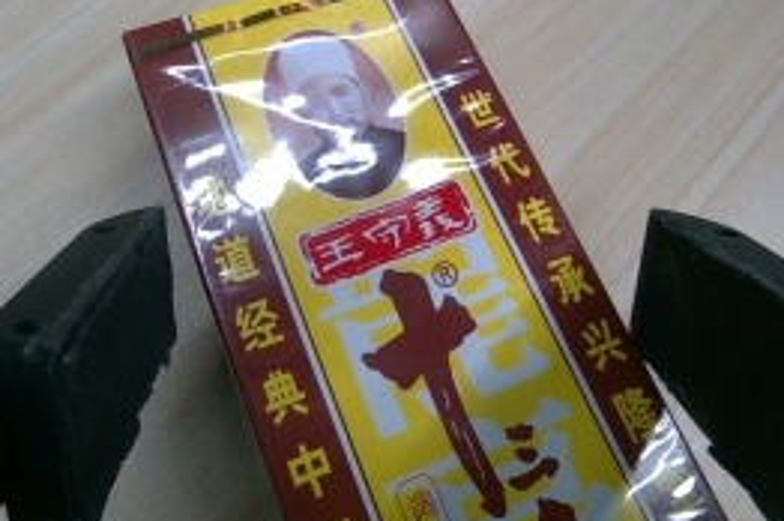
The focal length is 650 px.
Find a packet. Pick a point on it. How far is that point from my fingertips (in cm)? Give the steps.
Where the fingertips would meet: at (402, 250), depth ≈ 11.4 cm
Packet: at (468, 435), depth ≈ 9.3 cm
Ahead = object depth - fingertip depth = 9.3 - 11.4 = -2.1 cm
Right of the fingertips ≈ 0.8 cm
Down from the fingertips ≈ 2.5 cm
Straight-line distance = √(ahead² + right² + down²) = √((-2.1)² + 0.8² + 2.5²) = 3.4 cm
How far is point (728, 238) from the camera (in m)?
0.08
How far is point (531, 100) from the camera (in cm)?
14.4
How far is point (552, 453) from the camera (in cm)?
9.3
